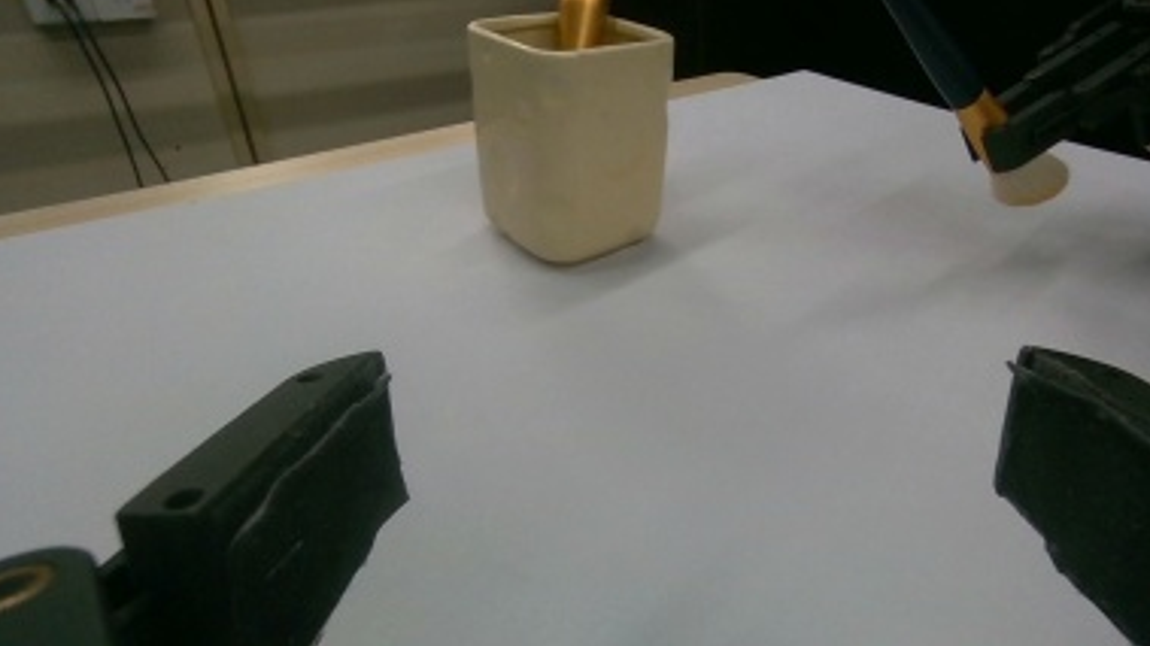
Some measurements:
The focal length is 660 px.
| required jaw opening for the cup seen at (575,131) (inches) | 3.8 |
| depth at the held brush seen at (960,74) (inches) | 11.9 |
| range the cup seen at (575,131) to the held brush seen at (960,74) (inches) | 7.1 |
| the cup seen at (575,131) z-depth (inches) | 11.8 |
